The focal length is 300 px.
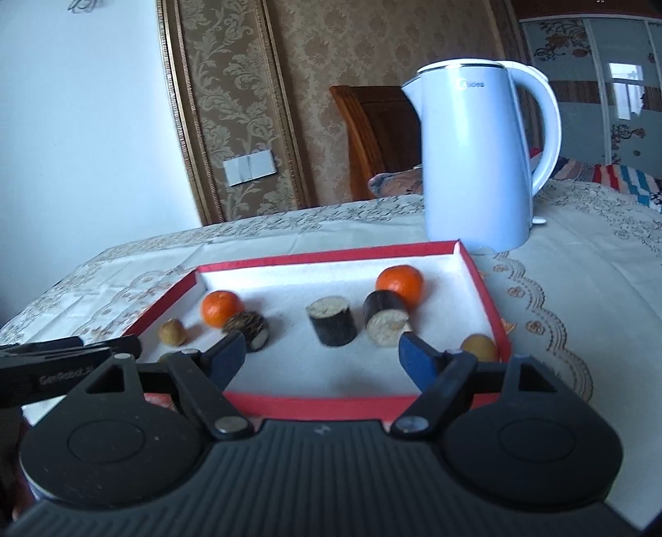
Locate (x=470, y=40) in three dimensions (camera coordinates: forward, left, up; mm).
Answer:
(1577, -1065, 1573)

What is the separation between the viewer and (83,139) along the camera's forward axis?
2.516 feet

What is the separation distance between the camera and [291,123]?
1071 mm

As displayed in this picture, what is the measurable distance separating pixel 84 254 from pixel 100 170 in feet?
1.038

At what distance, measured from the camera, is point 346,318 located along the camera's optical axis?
23.0cm

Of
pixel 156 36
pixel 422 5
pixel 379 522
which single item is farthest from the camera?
pixel 422 5

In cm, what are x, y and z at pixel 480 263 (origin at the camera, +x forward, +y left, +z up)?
(31.2, -17.9, -0.3)

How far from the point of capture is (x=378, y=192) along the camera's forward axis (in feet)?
3.759

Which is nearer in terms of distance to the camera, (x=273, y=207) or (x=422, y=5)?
(x=273, y=207)

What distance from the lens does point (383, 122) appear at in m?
1.207

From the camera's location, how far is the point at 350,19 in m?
1.109

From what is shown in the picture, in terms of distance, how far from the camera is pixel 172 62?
0.767 m

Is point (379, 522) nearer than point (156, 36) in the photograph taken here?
Yes

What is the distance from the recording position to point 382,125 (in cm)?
120.4

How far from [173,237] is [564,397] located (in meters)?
0.785

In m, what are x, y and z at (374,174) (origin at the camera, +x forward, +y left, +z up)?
(1.179, -0.215, 0.342)

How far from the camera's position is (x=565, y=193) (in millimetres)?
460

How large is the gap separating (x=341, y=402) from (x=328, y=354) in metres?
0.080

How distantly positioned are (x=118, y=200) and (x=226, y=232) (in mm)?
578

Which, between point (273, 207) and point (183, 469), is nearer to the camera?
point (183, 469)

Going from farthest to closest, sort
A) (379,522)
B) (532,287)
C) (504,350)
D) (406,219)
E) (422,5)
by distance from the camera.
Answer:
(422,5), (406,219), (532,287), (504,350), (379,522)

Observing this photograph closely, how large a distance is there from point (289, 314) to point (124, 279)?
15.64 inches

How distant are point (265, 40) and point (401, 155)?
2.435ft
